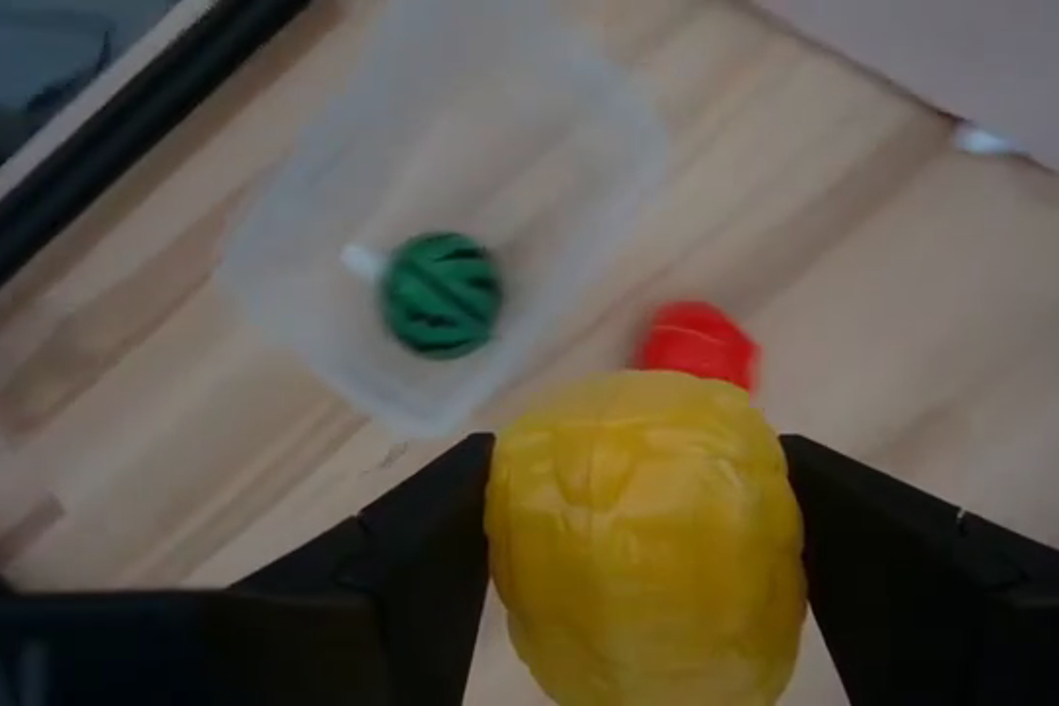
Input: Would you say the green striped ball at pixel (438, 295) is wider than 7.1 centimeters? Write 1 for yes and 0 for no.
Output: 0
Input: Estimate the distance from the camera to the green striped ball at pixel (438, 295). Use cm.
Output: 28.7 centimeters.
